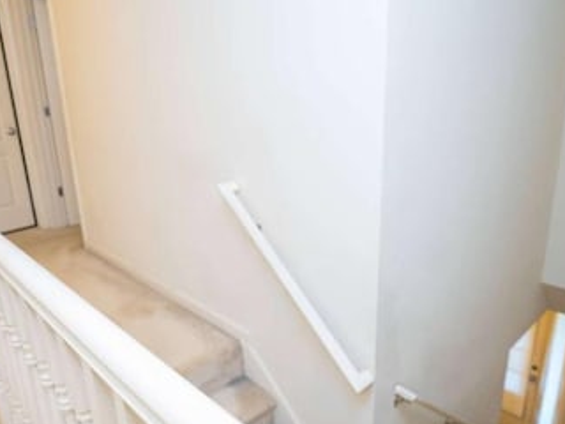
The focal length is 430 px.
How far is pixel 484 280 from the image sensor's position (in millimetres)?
2312

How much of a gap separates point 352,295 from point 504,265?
129cm

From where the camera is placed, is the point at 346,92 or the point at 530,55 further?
the point at 530,55

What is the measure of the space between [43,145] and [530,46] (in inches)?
154

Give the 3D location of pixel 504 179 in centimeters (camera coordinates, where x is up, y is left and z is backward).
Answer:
(16, -114, -220)

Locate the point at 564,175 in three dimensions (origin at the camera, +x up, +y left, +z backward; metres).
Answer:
(0.22, -1.79, -2.71)

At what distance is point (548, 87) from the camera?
7.75 ft

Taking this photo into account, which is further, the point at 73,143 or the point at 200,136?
the point at 73,143

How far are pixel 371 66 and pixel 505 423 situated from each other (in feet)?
20.5

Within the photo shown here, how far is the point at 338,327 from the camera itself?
1735 millimetres

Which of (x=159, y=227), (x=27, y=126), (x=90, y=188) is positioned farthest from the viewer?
(x=27, y=126)

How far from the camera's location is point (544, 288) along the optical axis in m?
2.99

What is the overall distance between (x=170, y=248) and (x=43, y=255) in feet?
4.98

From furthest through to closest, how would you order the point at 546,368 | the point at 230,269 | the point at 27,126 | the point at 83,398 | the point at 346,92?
the point at 546,368 > the point at 27,126 > the point at 230,269 > the point at 346,92 > the point at 83,398

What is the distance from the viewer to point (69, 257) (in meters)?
3.35

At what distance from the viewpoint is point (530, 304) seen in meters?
2.92

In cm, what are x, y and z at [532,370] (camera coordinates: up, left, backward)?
(-205, -323, -547)

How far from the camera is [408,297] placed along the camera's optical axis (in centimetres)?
176

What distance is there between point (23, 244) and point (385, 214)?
3329 millimetres

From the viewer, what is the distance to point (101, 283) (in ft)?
9.41

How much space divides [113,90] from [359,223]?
187 centimetres

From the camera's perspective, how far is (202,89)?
2027 mm
